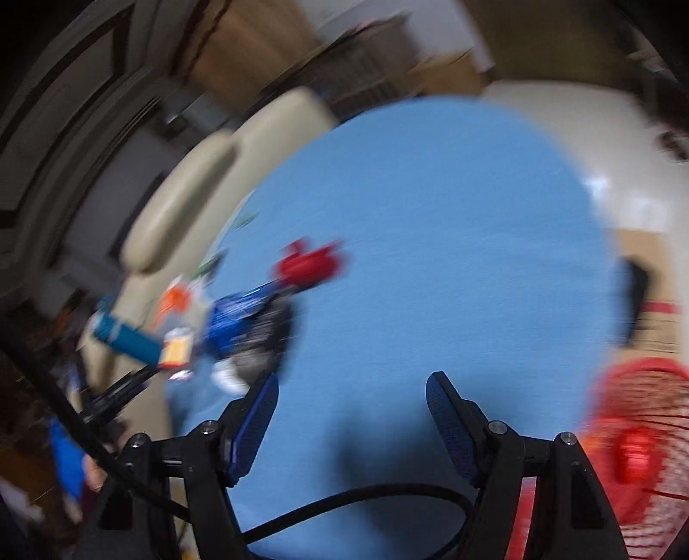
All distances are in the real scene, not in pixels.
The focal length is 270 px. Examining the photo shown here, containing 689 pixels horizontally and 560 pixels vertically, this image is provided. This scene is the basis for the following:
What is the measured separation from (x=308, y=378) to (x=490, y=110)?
0.499 metres

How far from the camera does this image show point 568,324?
0.482 feet

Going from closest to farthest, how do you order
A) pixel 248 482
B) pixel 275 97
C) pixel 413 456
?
1. pixel 413 456
2. pixel 248 482
3. pixel 275 97

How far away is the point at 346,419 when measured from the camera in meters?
0.220

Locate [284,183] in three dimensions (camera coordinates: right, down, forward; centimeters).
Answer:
(-16.3, -30.2, 60.8)

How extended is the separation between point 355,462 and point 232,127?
4897 millimetres

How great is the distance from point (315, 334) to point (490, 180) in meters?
0.270

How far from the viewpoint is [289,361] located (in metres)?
0.295

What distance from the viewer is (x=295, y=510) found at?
0.611 ft

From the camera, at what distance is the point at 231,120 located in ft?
10.997

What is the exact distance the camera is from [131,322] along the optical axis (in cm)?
62.5

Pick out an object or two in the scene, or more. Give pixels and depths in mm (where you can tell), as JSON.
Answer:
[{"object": "red mesh basket", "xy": [637, 452]}, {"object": "blue packet", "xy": [237, 315], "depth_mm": 306}]

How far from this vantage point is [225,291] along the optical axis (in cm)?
49.8

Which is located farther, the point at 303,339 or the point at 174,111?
the point at 174,111

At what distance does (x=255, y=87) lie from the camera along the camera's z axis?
255.7cm

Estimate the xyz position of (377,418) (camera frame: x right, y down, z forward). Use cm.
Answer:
(2.4, 9.5, 20.4)

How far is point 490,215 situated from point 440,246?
0.210 ft

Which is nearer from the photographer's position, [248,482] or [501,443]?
[501,443]
